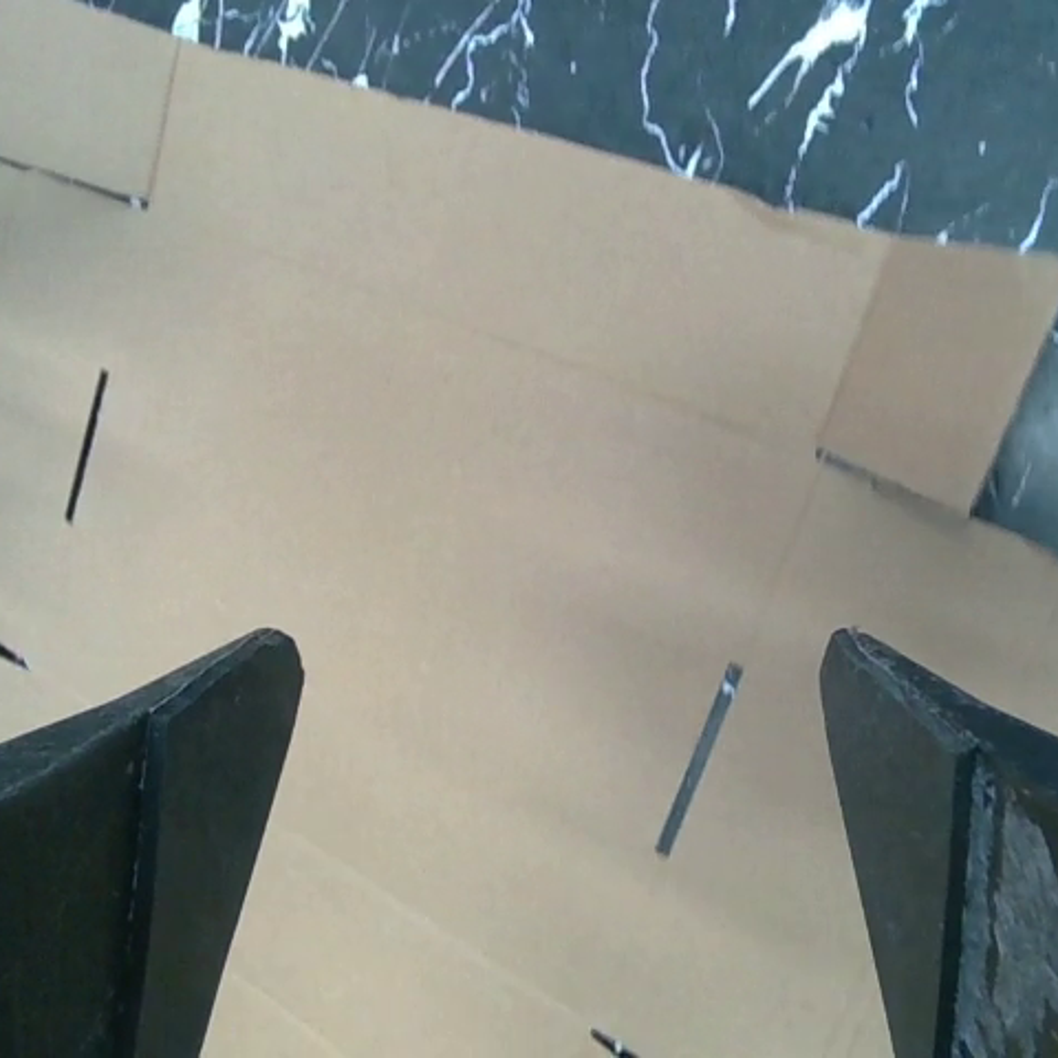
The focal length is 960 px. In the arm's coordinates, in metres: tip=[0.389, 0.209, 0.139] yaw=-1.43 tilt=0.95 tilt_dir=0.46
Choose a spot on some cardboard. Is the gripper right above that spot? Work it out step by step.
Cardboard: pixel (488, 362)
Spot straight below the gripper: (750, 606)
Error right in the image ≈ -0.080 m
Error up in the image ≈ 0.073 m
Image right, in the arm's axes = (cos(yaw), sin(yaw)) = (cos(-1.43), sin(-1.43)) = (0.140, -0.990)
Image up, in the arm's axes = (-sin(yaw), cos(yaw)) = (0.990, 0.140)
Move = error right × image right + error up × image up = -0.080 × (0.140, -0.990) + 0.073 × (0.990, 0.140) = (0.061, 0.089) m
Goal = tip + move = (0.389, 0.209) + (0.061, 0.089) = (0.450, 0.298) m
Distance to move = √(0.061² + 0.089²) = 0.108 m
Lined up (within 0.02 m)? 0.108 ≥ 0.02, so no
